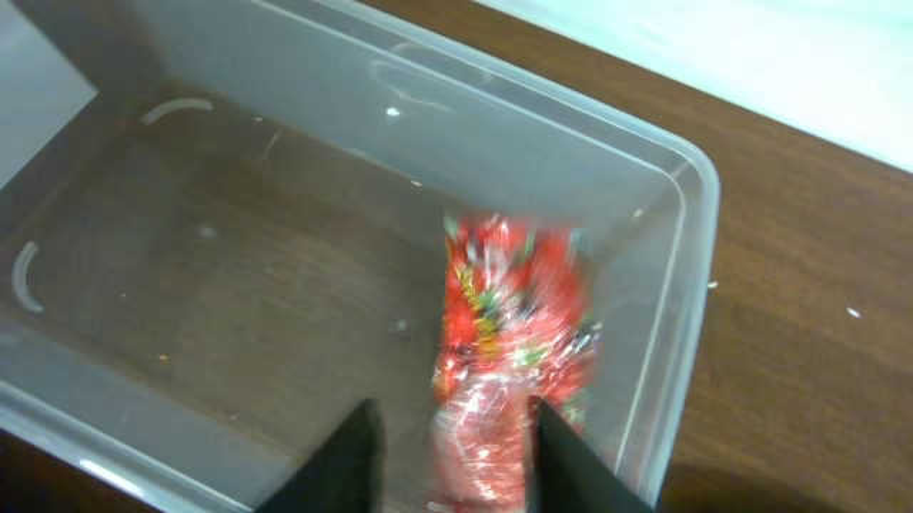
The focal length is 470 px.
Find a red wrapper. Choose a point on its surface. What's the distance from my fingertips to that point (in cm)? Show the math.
Where the fingertips would meet: pixel (453, 421), depth ≈ 9.5 cm
Red wrapper: pixel (518, 344), depth ≈ 22.6 cm
Ahead = object depth − fingertip depth = 22.6 − 9.5 = 13.1 cm
Right of the fingertips ≈ 3.0 cm
Down from the fingertips ≈ 0.9 cm
Straight-line distance = √(ahead² + right² + down²) = √(13.1² + 3.0² + 0.9²) = 13.5 cm
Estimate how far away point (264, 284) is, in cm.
25.0
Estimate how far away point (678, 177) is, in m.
0.18
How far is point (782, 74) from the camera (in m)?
0.30
